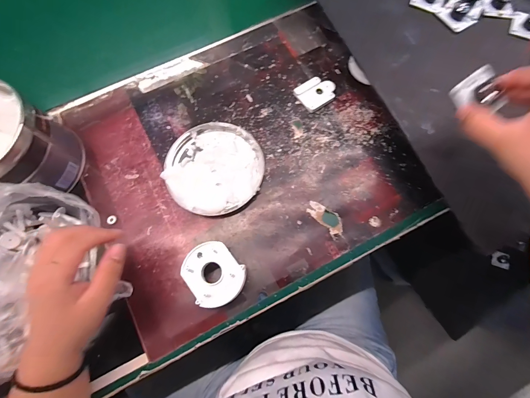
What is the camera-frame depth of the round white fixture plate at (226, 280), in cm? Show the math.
Opposite edges: (189, 251), (235, 298)
Real size across the view ~ 7.6 cm
Size in pixels = sqrt((235 - 189)**2 + (298 - 251)**2) = 66 px
Focal length ~ 280 px
Depth = focal length * real size / size in pixels = 280 * 7.6 / 66 = 32.2 cm
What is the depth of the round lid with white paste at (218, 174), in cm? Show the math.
Opposite edges: (161, 173), (264, 172)
Real size across the view ~ 13.9 cm
Size in pixels = sqrt((264 - 161)**2 + (173 - 172)**2) = 103 px
Depth = focal length * real size / size in pixels = 280 * 13.9 / 103 = 37.8 cm
